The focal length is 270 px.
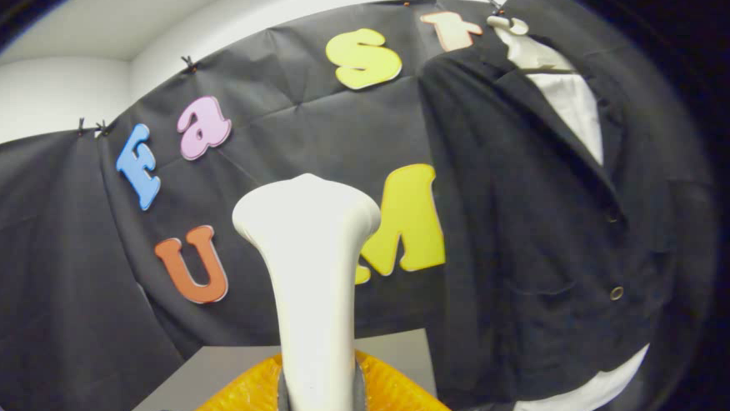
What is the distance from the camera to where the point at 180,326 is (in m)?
0.766

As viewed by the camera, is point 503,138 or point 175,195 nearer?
point 503,138

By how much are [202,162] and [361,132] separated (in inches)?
19.62

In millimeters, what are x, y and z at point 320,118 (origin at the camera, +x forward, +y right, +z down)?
(709, -114, -281)

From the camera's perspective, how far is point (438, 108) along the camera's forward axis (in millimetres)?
351

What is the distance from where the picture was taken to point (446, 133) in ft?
1.170

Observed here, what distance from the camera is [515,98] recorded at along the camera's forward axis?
27.6 centimetres

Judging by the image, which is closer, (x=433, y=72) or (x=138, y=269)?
(x=433, y=72)

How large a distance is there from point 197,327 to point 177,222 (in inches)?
18.48

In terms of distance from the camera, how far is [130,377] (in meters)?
0.478

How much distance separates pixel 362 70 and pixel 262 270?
2.449 feet

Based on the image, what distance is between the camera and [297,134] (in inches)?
28.18

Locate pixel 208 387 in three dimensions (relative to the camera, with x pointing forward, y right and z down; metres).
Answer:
(0.292, -0.257, 0.348)

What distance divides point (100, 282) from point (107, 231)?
0.250 m

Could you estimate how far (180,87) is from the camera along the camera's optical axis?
721 mm

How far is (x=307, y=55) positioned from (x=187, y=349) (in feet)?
4.403

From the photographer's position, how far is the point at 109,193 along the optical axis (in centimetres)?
75.5

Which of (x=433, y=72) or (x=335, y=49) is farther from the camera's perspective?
(x=335, y=49)

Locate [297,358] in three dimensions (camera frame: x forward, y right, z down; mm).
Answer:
(95, -27, 75)

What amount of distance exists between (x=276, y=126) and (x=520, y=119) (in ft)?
2.089

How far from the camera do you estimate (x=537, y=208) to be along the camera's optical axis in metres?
0.287
